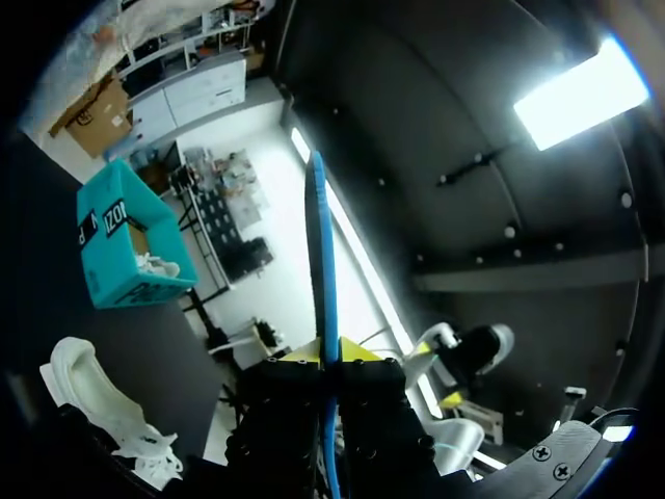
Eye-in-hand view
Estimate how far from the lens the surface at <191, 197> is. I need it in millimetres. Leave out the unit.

2309

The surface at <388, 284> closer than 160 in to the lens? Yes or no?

yes

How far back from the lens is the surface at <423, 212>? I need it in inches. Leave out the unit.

107.8

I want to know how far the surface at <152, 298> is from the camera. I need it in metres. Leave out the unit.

0.434

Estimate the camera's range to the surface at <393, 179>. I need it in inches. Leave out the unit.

115.3

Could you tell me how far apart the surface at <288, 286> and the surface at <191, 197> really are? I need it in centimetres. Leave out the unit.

183.6

